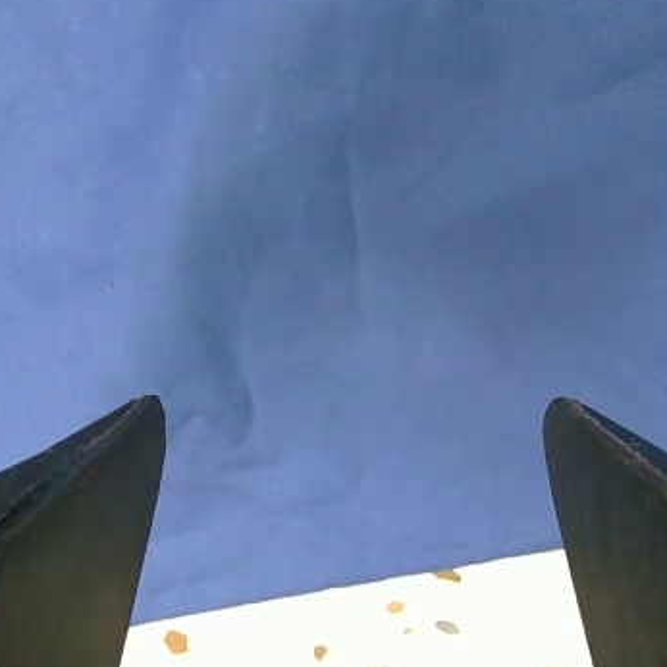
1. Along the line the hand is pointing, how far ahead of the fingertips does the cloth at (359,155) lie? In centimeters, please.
7.6
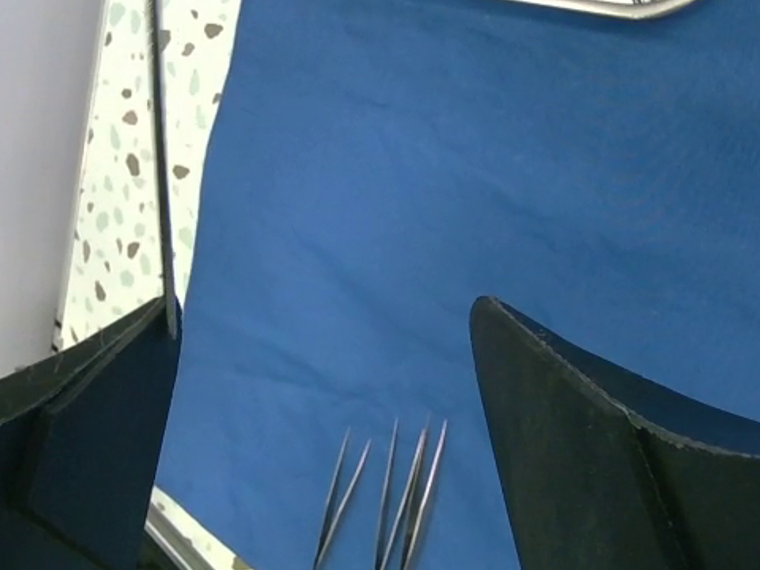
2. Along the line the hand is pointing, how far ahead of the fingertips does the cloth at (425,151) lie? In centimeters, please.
16.7
